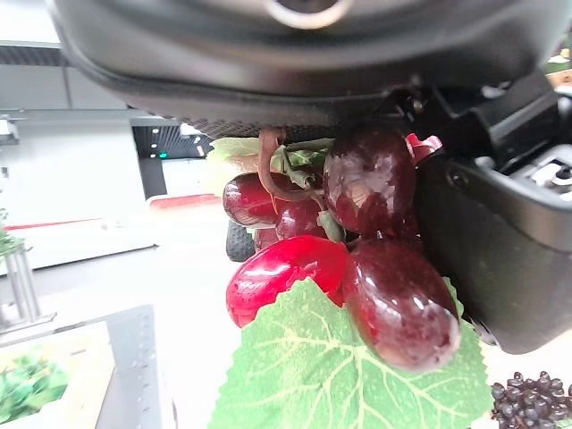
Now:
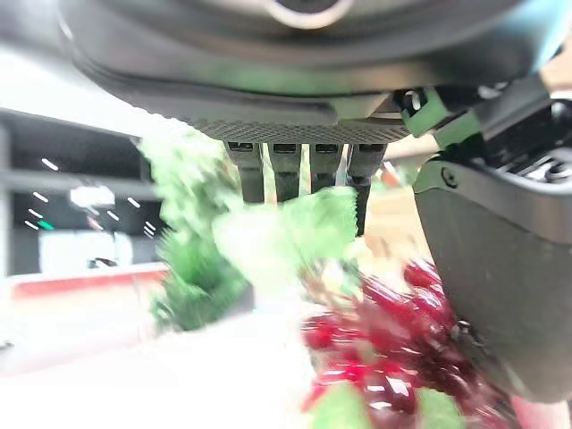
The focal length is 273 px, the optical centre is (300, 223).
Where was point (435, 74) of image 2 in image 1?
on the gripper
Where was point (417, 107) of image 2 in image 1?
on the gripper
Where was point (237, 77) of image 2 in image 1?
on the gripper
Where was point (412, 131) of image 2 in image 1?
on the gripper
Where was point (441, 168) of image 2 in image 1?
on the gripper
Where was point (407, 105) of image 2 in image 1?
on the gripper
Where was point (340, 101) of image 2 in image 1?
on the gripper
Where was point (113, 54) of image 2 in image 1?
on the gripper
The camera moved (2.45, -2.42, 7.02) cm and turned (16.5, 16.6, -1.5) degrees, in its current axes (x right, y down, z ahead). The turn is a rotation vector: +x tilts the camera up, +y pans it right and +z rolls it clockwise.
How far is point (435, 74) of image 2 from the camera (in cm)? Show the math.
In image 1: it moves with the camera, so can't triangulate
Depth by eye ≈ 5.1 cm
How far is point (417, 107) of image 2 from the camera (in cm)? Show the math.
In image 1: it moves with the camera, so can't triangulate
Depth by eye ≈ 6.0 cm
